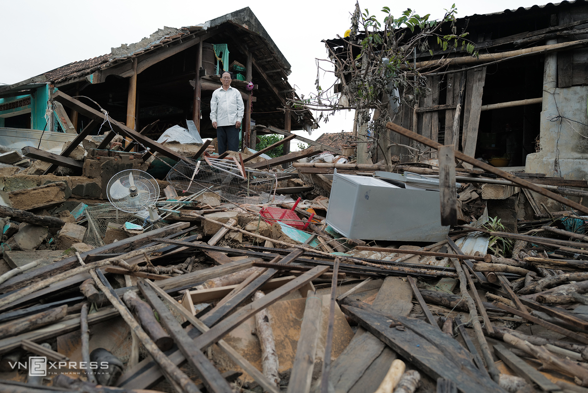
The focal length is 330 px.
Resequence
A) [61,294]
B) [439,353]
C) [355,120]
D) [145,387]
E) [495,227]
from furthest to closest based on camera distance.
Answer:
[355,120]
[495,227]
[61,294]
[439,353]
[145,387]

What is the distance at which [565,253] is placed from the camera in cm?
433

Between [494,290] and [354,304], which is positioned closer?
[354,304]

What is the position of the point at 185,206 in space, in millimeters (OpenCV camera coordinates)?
(-1839, 167, 5543)

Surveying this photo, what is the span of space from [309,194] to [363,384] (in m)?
5.94

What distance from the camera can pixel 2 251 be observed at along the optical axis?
3977mm

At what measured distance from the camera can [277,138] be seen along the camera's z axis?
83.3 ft

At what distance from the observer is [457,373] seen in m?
1.99

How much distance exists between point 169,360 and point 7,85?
10322mm

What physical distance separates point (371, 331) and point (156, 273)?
2.16m

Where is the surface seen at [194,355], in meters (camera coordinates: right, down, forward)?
(-0.58, 0.92, 1.89)

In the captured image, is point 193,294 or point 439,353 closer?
point 439,353

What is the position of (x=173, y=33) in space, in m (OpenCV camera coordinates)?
(-3.55, -4.80, 9.58)

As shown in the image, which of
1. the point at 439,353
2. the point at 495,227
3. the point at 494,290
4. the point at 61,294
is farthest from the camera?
the point at 495,227

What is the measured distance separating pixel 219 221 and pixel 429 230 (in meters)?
3.17

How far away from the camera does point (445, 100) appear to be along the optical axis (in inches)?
328

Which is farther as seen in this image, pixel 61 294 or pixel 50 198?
pixel 50 198

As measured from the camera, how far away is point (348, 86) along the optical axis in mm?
5449

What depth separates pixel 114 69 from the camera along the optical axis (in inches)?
328

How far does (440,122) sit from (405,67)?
3.93 metres

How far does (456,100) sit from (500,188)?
3.26m

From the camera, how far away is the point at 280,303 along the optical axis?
113 inches

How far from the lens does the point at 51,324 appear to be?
232cm
